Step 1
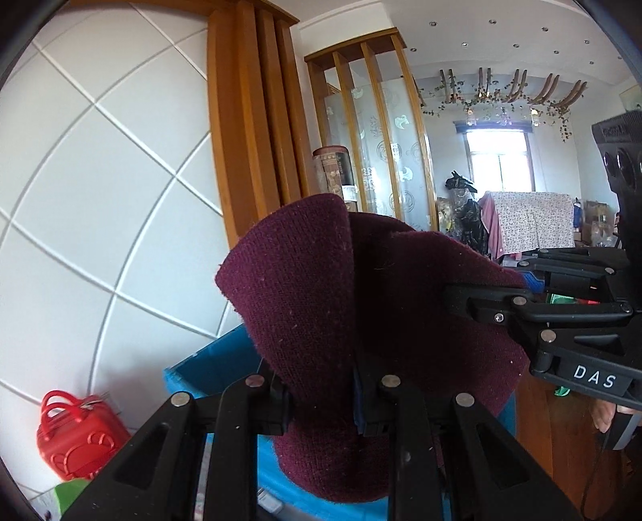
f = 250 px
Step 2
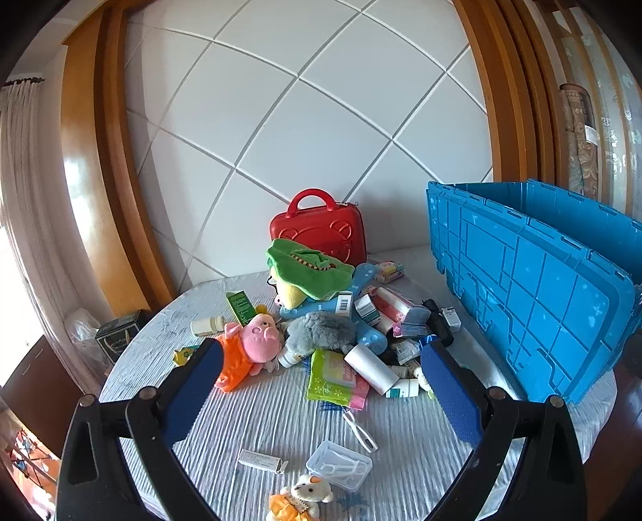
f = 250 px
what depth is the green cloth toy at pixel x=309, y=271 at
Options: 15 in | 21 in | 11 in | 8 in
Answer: 21 in
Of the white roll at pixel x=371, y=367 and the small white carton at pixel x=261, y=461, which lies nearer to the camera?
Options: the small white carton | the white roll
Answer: the small white carton
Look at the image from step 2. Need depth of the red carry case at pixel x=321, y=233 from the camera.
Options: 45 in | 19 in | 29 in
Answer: 29 in
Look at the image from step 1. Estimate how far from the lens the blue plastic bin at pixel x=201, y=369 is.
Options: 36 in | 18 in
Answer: 18 in
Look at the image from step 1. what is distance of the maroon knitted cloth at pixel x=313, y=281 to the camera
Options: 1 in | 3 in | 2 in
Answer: 3 in
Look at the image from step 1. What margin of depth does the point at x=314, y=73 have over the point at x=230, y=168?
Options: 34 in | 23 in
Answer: 23 in
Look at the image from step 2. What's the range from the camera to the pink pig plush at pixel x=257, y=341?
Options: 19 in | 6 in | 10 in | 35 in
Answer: 19 in
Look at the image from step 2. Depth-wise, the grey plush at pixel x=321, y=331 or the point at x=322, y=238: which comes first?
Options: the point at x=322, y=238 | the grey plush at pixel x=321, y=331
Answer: the grey plush at pixel x=321, y=331
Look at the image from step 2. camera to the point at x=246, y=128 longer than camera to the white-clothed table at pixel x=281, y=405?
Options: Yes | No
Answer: Yes
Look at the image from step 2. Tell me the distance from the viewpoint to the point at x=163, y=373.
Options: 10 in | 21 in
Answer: 21 in
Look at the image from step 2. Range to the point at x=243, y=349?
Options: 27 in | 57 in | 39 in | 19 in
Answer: 19 in
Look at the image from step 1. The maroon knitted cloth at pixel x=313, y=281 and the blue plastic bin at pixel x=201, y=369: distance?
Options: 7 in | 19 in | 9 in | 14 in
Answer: 19 in
